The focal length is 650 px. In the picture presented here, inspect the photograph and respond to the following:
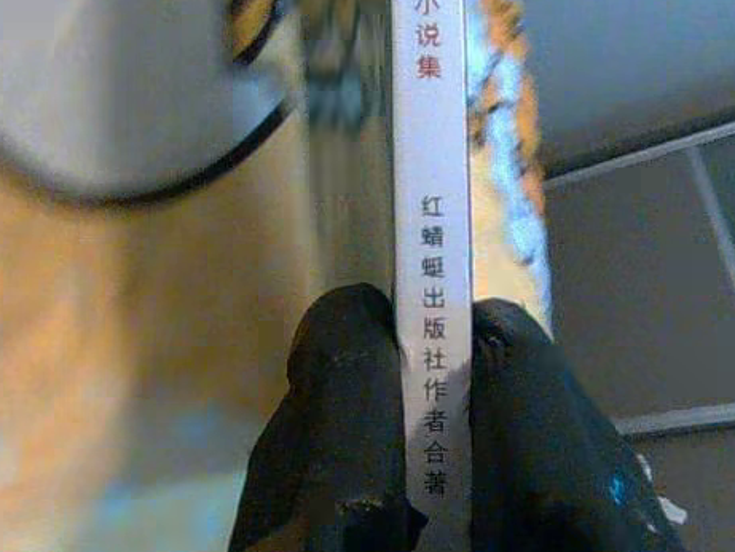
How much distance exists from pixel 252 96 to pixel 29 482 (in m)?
0.143

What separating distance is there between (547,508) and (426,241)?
31 millimetres

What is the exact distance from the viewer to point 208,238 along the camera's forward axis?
19.2 cm

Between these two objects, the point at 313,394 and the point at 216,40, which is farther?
the point at 216,40

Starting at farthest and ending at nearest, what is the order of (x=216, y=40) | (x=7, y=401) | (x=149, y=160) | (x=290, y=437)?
(x=216, y=40) → (x=149, y=160) → (x=7, y=401) → (x=290, y=437)

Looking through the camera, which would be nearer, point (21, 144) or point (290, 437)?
point (290, 437)

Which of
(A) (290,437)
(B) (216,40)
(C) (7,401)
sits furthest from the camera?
(B) (216,40)

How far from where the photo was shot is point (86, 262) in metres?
0.155

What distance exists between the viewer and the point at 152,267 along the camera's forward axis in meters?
0.172

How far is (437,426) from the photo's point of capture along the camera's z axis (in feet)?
0.249

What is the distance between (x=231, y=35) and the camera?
0.728ft

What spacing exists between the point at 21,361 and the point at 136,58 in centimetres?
9.3

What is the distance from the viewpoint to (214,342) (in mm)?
184

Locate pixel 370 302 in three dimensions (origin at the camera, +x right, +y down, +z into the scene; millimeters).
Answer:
(0, 3, 81)

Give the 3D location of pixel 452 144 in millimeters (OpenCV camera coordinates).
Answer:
(10, -15, 75)

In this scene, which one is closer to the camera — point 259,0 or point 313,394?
point 313,394

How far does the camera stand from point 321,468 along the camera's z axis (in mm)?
63

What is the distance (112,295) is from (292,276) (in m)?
0.071

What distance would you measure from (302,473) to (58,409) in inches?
3.87

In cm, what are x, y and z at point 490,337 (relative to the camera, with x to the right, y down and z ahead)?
(1.5, 0.7, 7.7)

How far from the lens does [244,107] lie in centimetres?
21.9

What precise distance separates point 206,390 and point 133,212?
0.052 meters

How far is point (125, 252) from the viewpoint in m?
0.165
